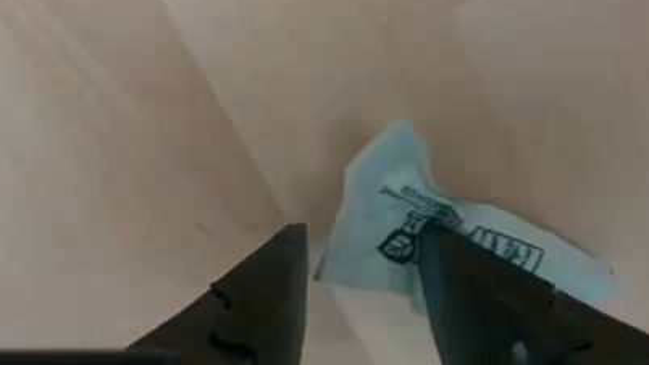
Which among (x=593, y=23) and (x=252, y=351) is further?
(x=593, y=23)

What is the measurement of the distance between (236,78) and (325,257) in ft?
0.13

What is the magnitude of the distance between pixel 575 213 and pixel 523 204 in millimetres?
11

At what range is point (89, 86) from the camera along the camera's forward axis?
101 millimetres

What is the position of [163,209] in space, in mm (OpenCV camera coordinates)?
(-34, 6, 110)

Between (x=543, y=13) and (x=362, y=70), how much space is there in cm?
3.4

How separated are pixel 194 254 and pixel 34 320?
44 millimetres

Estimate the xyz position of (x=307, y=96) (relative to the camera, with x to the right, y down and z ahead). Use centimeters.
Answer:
(-0.3, -1.7, 10.1)

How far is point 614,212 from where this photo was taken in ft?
0.35

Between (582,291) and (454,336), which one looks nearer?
(454,336)

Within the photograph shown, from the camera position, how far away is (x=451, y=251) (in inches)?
3.63

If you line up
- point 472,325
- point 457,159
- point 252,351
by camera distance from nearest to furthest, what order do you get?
point 252,351
point 472,325
point 457,159

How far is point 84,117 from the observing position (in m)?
0.10

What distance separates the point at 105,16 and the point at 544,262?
0.329 feet

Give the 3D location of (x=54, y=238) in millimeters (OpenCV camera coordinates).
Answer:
(-59, 12, 114)

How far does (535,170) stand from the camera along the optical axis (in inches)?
4.15

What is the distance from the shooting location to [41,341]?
124mm

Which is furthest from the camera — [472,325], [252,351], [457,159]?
[457,159]

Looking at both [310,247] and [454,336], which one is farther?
[310,247]

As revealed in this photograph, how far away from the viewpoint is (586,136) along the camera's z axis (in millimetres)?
102

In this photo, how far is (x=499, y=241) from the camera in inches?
4.24

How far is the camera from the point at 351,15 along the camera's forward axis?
95mm
